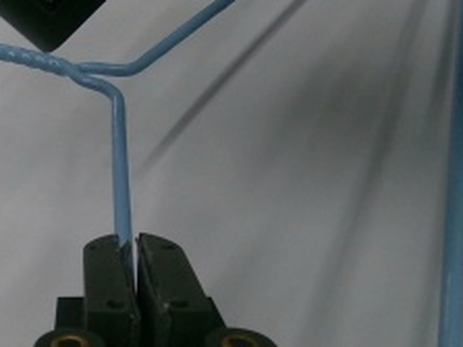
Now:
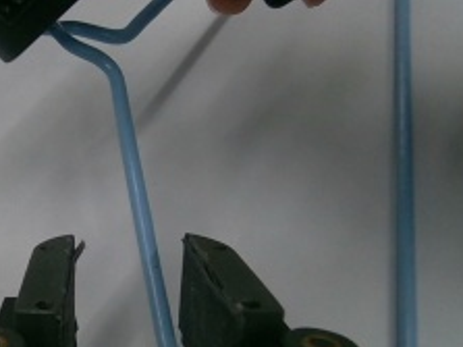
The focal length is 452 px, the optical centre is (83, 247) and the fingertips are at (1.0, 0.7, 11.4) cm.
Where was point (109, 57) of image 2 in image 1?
[115, 85]
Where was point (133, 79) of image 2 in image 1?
[139, 104]
